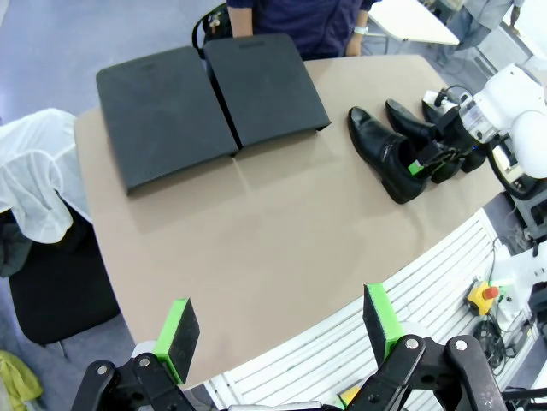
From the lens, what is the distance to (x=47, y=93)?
1498 mm

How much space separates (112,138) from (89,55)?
185.5 centimetres

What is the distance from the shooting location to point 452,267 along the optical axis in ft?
2.727

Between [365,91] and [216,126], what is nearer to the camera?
[216,126]

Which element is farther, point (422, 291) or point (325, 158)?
point (422, 291)

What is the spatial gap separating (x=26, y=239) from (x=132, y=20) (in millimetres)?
1923

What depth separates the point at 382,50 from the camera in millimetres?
2522

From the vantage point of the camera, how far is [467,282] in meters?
0.828

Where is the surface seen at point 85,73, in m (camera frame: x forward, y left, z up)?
(1.624, 1.261, 0.916)

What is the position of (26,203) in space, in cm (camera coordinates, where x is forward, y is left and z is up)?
(77.2, 81.2, 3.0)

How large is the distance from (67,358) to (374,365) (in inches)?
50.32

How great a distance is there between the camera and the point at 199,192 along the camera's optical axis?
57.5cm

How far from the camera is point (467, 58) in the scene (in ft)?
9.859

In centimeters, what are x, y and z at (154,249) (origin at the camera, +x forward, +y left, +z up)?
(51.3, 21.6, -6.5)

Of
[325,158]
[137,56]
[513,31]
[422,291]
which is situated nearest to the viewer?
[325,158]

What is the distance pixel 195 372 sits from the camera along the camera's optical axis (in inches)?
17.81

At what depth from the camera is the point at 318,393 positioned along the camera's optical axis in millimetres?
611

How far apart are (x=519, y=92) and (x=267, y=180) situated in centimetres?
52.2

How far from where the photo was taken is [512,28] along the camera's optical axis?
2314 mm

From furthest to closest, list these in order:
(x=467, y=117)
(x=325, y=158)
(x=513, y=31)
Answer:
(x=513, y=31) → (x=325, y=158) → (x=467, y=117)

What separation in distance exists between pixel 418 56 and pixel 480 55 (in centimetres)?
304.1

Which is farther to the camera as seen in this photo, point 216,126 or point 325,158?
point 325,158

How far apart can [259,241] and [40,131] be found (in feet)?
2.299
